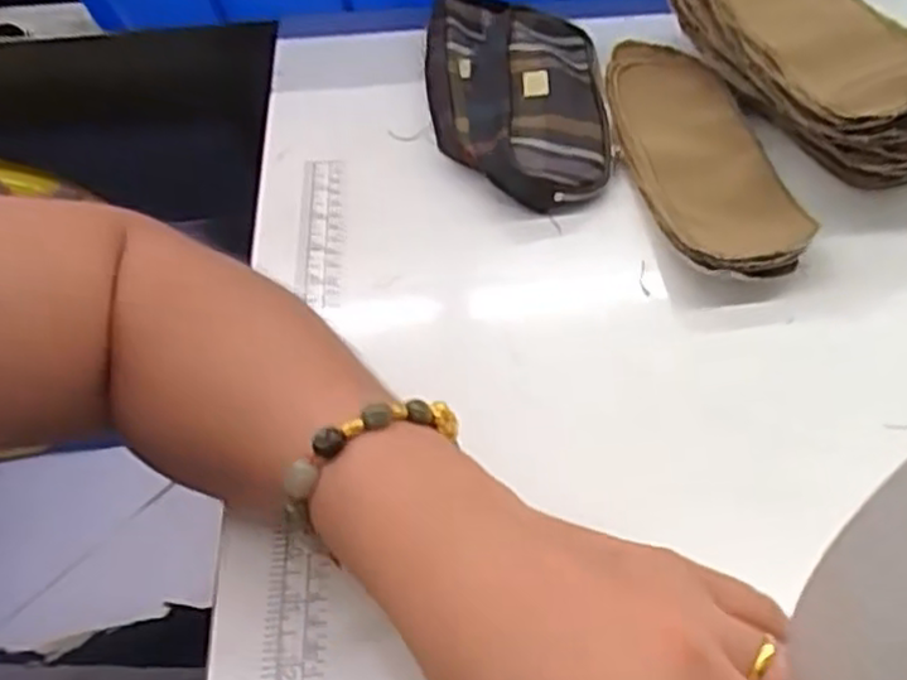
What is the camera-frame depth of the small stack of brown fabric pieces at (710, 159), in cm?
47.4
